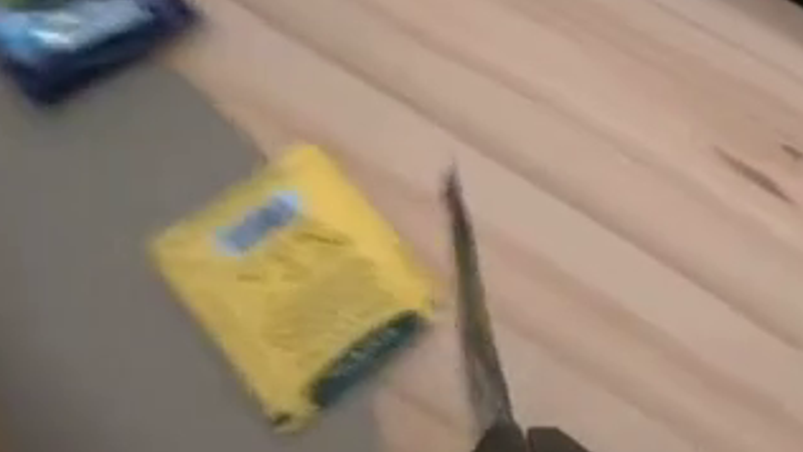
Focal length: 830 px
From the camera's view, which side of the yellow tea packet near [288, 265] should you push, right or left, to slide it toward the dark blue tea packet near [67, 3]? -> right
With y growing downward, would a filter keeping objects whose y is greater than the y of the dark blue tea packet near [67, 3] keep the yellow tea packet near [288, 265]? -> yes
Within the frame, could more equal-width items be lined up side by side to the left of the dark blue tea packet near [67, 3] than to its right? -> no
